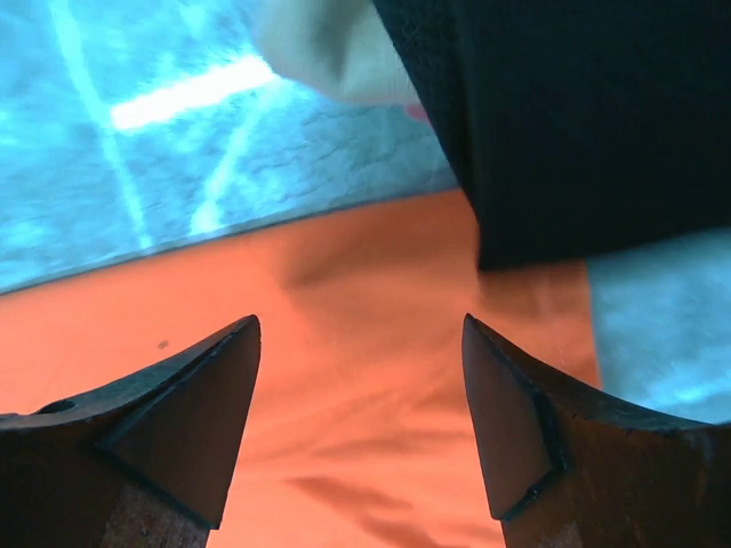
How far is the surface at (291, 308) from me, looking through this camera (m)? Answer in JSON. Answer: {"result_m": 0.174}
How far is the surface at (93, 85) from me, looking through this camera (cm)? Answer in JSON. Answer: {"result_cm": 14.0}
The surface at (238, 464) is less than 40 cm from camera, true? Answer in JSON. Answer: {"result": true}
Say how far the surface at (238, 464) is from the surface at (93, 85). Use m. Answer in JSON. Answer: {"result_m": 0.179}
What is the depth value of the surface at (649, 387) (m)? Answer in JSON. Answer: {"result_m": 0.172}
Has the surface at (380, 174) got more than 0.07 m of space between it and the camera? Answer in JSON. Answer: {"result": true}
